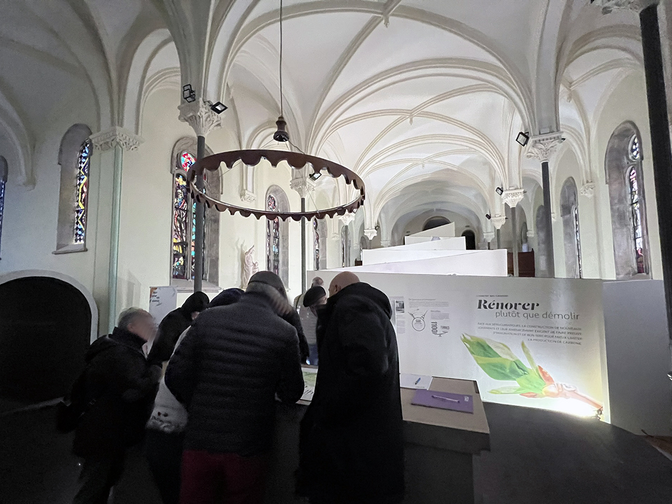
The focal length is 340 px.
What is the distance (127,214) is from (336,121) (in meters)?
5.42

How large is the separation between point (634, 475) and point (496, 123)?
1018 cm

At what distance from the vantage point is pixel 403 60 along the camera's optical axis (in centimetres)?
789

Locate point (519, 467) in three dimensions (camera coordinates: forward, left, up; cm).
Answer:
(270, -144, -169)

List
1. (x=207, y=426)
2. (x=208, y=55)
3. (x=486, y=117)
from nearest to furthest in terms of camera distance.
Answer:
(x=207, y=426), (x=208, y=55), (x=486, y=117)

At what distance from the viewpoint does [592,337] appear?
3716 mm

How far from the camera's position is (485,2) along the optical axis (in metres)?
6.14

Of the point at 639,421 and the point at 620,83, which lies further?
the point at 620,83

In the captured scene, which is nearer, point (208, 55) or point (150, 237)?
point (208, 55)

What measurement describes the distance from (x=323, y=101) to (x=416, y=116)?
353cm

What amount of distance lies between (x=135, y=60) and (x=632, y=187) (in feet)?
35.8

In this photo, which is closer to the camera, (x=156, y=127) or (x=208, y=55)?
(x=208, y=55)

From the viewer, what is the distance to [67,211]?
7526 millimetres

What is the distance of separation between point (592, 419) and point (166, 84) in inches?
365

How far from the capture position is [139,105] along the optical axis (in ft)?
22.4

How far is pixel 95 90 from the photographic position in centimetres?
686

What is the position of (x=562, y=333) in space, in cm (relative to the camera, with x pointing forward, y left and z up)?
(384, -253, -91)

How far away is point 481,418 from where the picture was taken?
179 cm

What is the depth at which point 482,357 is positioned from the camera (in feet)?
13.8

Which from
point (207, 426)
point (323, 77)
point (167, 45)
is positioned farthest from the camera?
point (323, 77)

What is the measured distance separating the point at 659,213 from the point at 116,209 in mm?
7813

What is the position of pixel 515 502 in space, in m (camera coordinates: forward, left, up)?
(2.28, -1.19, -1.66)

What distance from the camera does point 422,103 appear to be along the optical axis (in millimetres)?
9716
